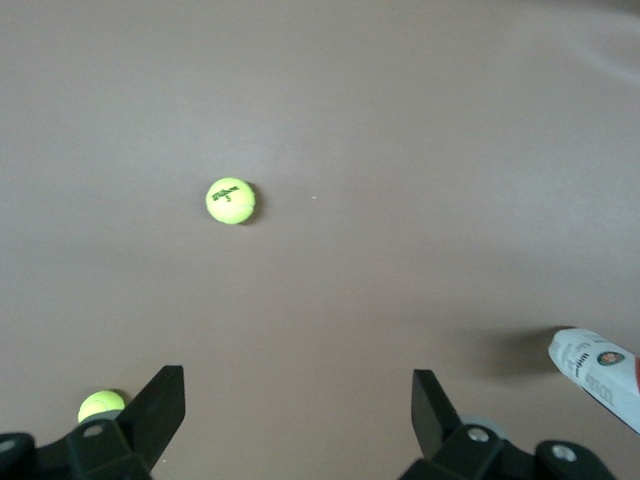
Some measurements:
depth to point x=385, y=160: 58.3 cm.
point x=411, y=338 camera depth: 61.0 cm.
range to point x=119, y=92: 60.9 cm.
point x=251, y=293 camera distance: 62.6 cm.
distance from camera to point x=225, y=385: 64.8 cm.
